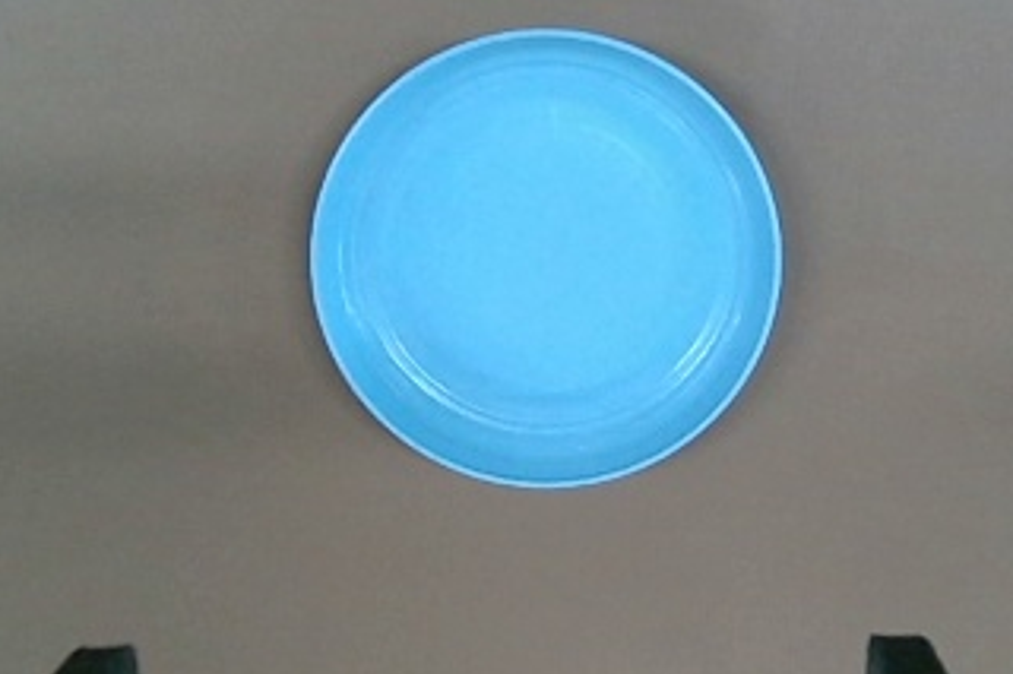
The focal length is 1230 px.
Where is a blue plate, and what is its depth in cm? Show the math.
Pixel: (549, 242)
Edge pixels: (311, 257), (780, 257)
Apparent size = 780 - 311 = 469 px
True size ≈ 19.8 cm
Distance = focal length * true size / apparent size = 1230 * 19.8 / 469 = 51.9 cm
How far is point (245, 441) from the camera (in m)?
0.552
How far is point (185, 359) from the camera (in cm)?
54.5
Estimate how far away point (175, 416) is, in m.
0.549
